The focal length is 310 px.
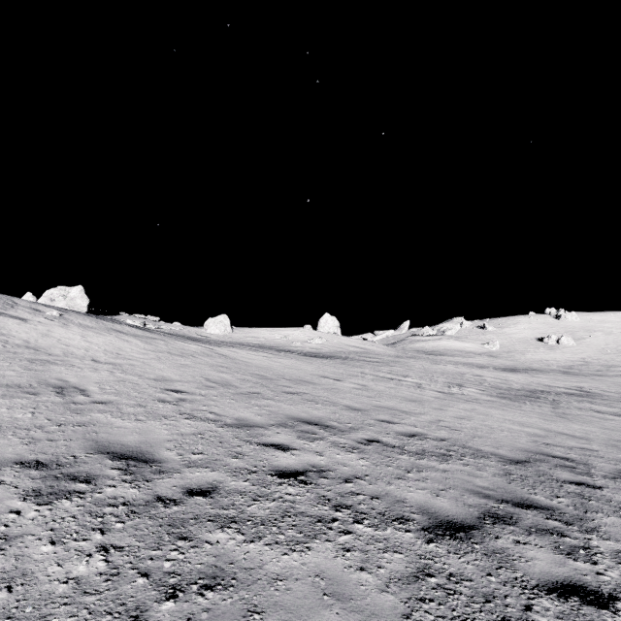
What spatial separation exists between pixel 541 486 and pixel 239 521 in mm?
5389

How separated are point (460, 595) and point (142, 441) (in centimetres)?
461

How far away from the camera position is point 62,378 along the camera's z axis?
25.5 ft

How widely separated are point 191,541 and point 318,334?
37701 millimetres

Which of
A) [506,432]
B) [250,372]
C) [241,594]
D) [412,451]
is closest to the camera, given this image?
[241,594]

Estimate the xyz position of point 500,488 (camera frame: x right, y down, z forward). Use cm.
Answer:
(315, 296, 516)

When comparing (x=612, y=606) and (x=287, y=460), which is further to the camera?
(x=287, y=460)

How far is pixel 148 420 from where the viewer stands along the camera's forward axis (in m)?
5.96

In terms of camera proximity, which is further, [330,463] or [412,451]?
[412,451]

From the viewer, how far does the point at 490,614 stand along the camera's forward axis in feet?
8.25

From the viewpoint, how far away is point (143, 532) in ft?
9.74

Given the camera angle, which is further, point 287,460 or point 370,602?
point 287,460

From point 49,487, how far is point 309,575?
9.80 ft

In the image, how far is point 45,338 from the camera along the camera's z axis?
37.4ft

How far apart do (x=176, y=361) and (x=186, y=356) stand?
1.44 metres

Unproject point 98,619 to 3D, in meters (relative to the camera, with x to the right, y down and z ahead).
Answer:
(-1.41, 2.06, 2.07)

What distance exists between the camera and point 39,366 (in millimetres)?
8422

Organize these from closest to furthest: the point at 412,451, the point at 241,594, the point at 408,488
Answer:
1. the point at 241,594
2. the point at 408,488
3. the point at 412,451

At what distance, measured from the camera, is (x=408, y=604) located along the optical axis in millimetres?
2521

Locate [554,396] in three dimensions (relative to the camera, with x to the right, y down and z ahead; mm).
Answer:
(16456, 5791, 20938)

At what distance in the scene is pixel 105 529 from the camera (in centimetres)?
293

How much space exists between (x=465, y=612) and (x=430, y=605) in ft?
0.90

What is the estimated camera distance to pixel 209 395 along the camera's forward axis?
852 cm
